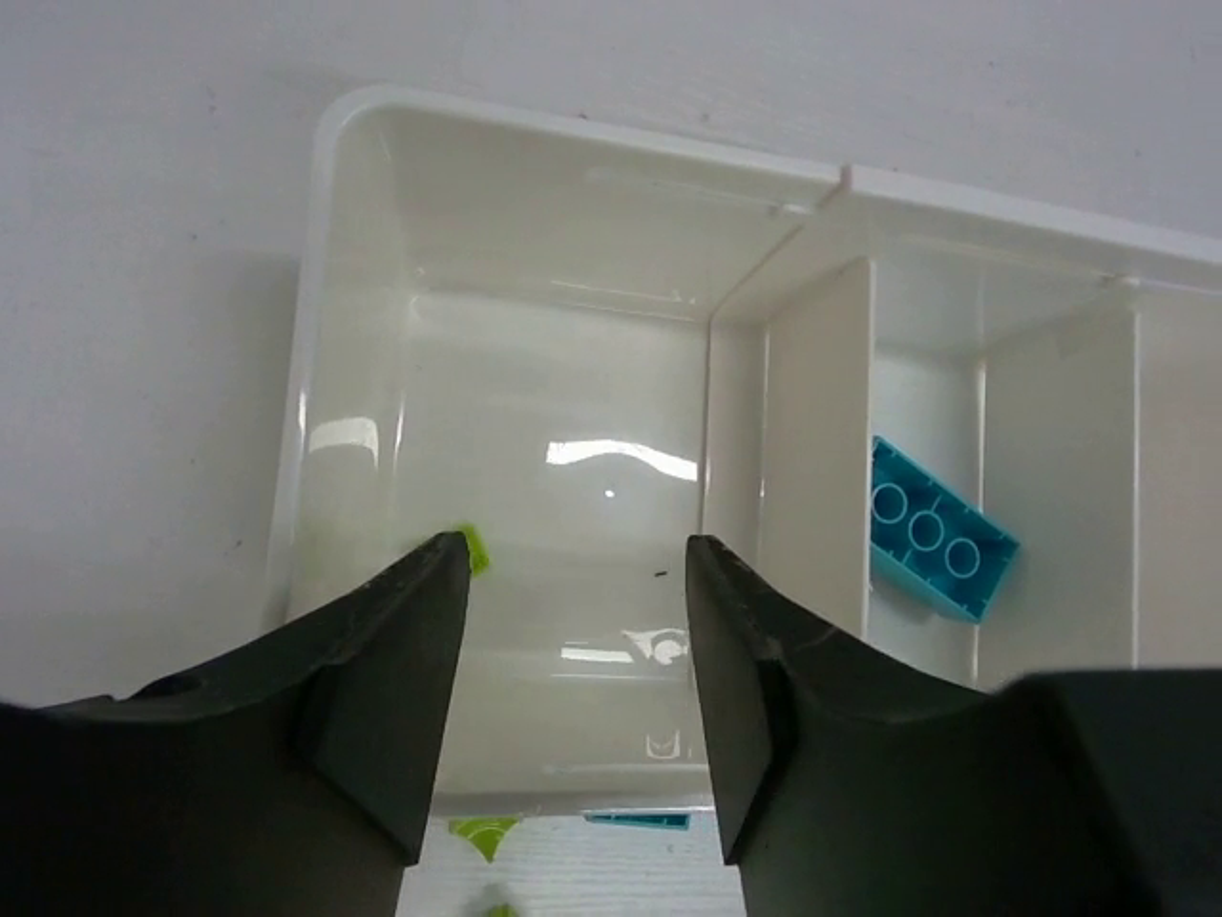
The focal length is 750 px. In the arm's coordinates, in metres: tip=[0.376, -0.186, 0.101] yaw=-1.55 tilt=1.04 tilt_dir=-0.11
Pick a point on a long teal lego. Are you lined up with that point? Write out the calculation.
Long teal lego: pixel (936, 545)
Where the gripper would land if lowered vertically: (532, 557)
Gap right in the picture ≈ 0.126 m
Gap up in the picture ≈ 0.003 m
Picture right, in the arm's axes = (cos(yaw), sin(yaw)) = (cos(-1.55), sin(-1.55)) = (0.021, -1.000)
Picture up, in the arm's axes = (-sin(yaw), cos(yaw)) = (1.000, 0.021)
Move = gap right × picture right + gap up × picture up = 0.126 × (0.021, -1.000) + 0.003 × (1.000, 0.021) = (0.006, -0.126) m
Target = tip + move = (0.376, -0.186) + (0.006, -0.126) = (0.382, -0.312) m
Distance to move = √(0.006² + (-0.126)²) = 0.126 m
Lined up (within 0.02 m)? 0.126 ≥ 0.02, so no
